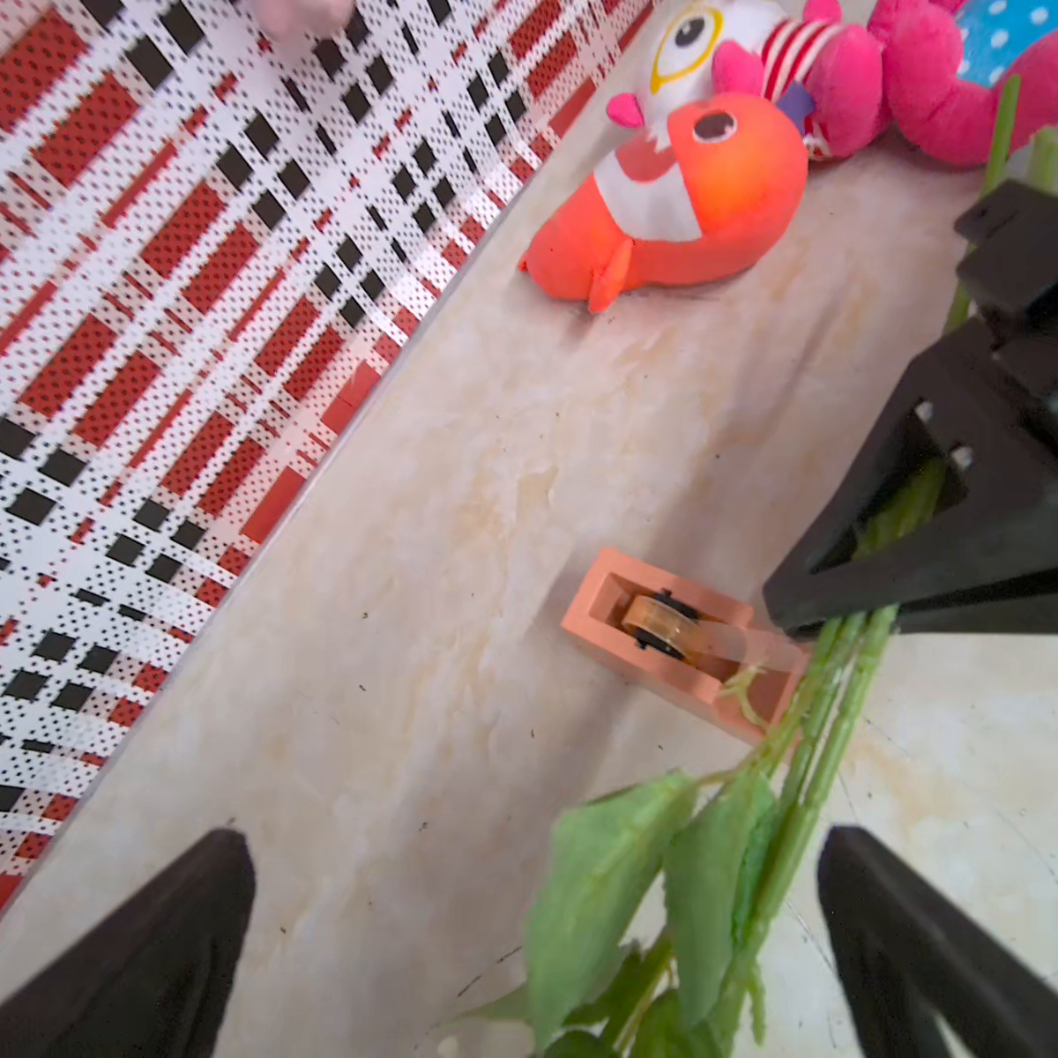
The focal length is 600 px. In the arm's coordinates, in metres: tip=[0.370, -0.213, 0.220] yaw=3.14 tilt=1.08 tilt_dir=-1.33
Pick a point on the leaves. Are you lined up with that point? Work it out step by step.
Leaves: at (599, 879)
Where the gripper would land if lowered vertically: (612, 874)
Error right in the picture ≈ -0.003 m
Error up in the picture ≈ -0.001 m
Picture right, in the arm's axes = (cos(yaw), sin(yaw)) = (cos(3.14), sin(3.14)) = (-1.000, 0.002)
Picture up, in the arm's axes = (-sin(yaw), cos(yaw)) = (-0.002, -1.000)
Move = error right * picture right + error up * picture up = -0.003 * (-1.000, 0.002) + (-0.001) * (-0.002, -1.000) = (0.003, 0.001) m
Target = tip + move = (0.370, -0.213) + (0.003, 0.001) = (0.373, -0.212) m
Distance to move = sqrt(0.003^2 + 0.001^2) = 0.003 m
Lined up (within 0.02 m)? 0.003 < 0.02, so yes
